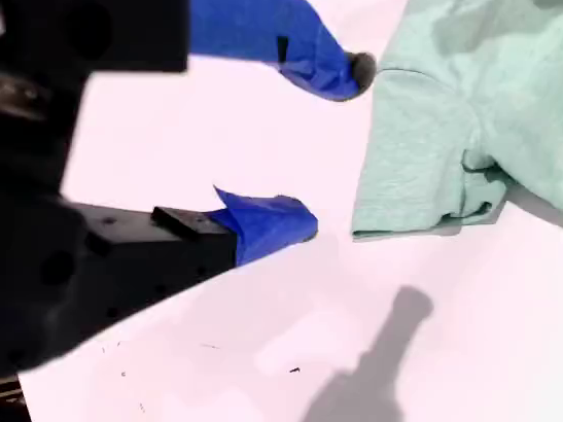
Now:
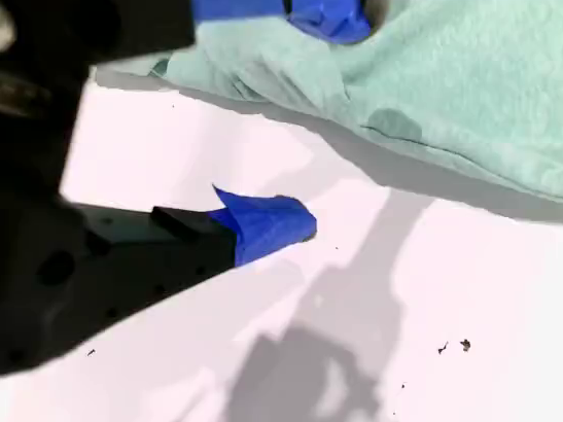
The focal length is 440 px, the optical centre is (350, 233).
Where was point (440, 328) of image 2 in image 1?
out of view
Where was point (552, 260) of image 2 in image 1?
out of view
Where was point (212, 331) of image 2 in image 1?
out of view
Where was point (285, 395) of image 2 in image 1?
out of view
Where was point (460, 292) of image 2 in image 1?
out of view
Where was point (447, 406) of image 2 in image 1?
out of view
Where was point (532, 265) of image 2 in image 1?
out of view
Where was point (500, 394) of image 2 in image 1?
out of view
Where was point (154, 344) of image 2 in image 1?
out of view
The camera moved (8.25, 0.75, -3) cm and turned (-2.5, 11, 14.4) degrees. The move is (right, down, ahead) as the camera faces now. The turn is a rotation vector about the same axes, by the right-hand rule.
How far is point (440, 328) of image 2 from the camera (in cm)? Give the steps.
Match in image 1: out of view, so can't triangulate
Estimated depth ≈ 12.6 cm
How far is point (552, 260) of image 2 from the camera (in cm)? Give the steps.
Match in image 1: out of view, so can't triangulate
Estimated depth ≈ 11.8 cm
